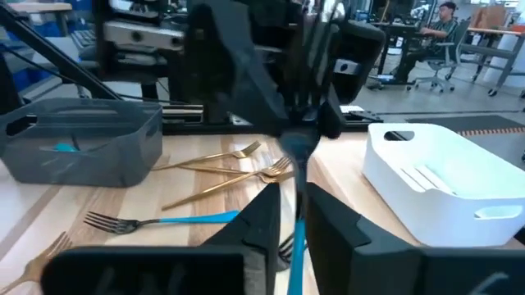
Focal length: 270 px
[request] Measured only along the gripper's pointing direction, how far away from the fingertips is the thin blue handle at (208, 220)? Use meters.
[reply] 0.179 m
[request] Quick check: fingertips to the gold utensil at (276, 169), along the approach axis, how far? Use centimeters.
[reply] 29.4 cm
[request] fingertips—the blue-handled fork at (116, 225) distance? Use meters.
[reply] 0.279 m
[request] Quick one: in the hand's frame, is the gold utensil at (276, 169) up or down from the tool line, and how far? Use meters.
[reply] down: 0.126 m
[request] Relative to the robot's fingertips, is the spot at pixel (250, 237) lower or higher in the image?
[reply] lower
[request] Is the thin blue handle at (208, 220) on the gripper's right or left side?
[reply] left
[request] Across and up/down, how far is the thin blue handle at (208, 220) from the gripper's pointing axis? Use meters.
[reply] left: 0.081 m / down: 0.141 m
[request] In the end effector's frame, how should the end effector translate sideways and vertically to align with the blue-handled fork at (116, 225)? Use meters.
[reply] left: 0.185 m / down: 0.136 m
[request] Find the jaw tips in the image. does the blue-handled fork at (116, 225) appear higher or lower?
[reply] lower
